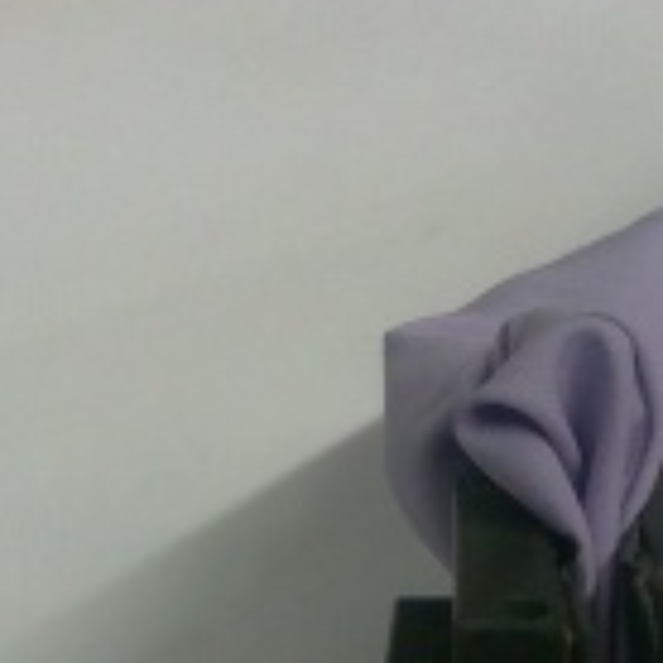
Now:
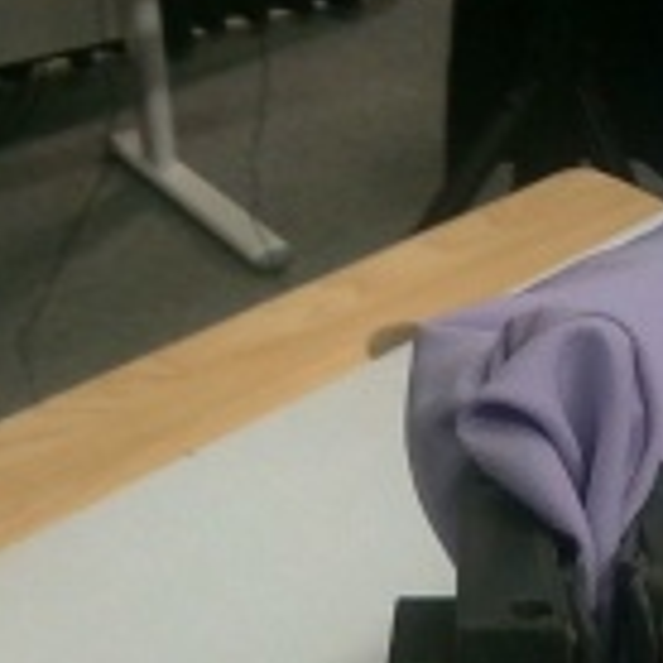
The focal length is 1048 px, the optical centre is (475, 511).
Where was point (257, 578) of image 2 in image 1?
out of view
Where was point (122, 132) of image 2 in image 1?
out of view
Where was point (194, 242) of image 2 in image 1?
out of view
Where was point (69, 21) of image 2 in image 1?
out of view
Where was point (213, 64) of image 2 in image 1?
out of view
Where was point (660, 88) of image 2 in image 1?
out of view
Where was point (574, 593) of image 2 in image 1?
on the gripper
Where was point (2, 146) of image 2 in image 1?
out of view
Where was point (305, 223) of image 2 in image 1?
out of view
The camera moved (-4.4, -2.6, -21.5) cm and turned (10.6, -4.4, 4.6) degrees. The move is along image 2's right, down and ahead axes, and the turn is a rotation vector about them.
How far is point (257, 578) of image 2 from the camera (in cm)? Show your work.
Match in image 1: out of view, so can't triangulate
Estimated depth ≈ 41.9 cm
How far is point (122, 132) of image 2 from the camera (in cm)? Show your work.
Match in image 1: out of view, so can't triangulate
Estimated depth ≈ 199.0 cm
